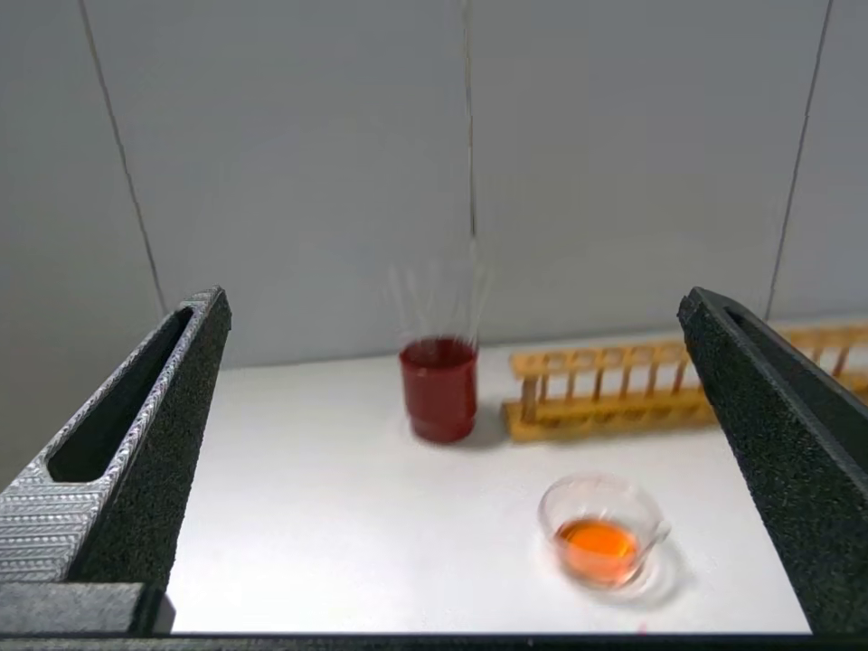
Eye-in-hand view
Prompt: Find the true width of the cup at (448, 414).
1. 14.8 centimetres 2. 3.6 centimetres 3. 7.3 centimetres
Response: 3

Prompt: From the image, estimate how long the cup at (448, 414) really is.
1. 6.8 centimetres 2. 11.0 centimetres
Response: 2

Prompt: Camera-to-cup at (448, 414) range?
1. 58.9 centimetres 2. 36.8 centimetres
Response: 1

